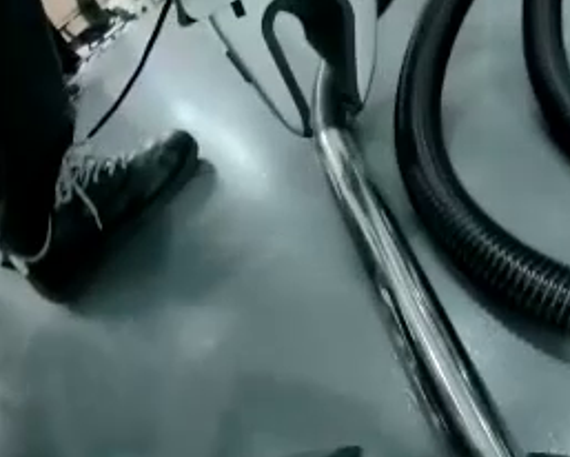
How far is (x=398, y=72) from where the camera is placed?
40.1 cm

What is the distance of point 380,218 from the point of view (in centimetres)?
23.4

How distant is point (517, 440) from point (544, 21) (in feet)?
1.095

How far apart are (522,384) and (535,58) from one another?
0.267 metres

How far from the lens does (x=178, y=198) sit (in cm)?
44.4

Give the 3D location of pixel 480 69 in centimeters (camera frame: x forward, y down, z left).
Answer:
(33.8, -19.6, -20.4)

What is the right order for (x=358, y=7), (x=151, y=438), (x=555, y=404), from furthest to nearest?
(x=151, y=438) > (x=358, y=7) > (x=555, y=404)

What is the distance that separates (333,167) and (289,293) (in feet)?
0.349

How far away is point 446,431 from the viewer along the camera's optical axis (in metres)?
0.145

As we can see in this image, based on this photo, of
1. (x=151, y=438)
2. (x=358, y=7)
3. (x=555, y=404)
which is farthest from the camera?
(x=151, y=438)

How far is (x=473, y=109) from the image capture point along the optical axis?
301mm

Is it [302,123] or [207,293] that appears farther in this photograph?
[207,293]

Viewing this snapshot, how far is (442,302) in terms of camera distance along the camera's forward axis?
0.204 m

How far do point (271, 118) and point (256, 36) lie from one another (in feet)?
0.788

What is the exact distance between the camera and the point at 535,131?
9.82 inches

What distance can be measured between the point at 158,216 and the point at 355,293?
0.293 m

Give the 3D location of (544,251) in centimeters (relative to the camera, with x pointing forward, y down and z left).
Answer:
(18.3, 1.0, -17.3)

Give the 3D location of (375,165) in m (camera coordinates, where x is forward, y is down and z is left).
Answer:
(0.313, -0.061, -0.081)

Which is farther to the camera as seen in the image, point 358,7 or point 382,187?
point 382,187

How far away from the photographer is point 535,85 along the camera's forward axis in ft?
0.737

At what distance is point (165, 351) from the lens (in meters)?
0.312

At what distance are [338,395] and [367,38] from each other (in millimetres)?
245

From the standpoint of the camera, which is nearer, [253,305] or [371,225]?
[371,225]
